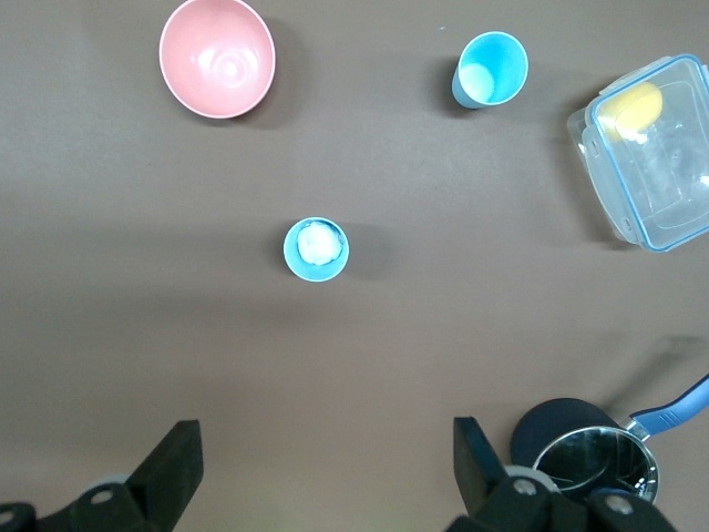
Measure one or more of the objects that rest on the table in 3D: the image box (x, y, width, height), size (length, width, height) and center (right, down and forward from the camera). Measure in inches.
1. small blue cup: [452, 31, 76, 78]; [3.3, 2.9, 2.3]; [6.2, -9.0, 20.3] in
2. small blue cup: [284, 217, 65, 66]; [3.1, 3.0, 2.2]; [-1.9, -0.9, 21.9] in
3. tall blue cup: [284, 217, 65, 66]; [3.1, 3.1, 1.8]; [-1.9, -0.9, 22.1] in

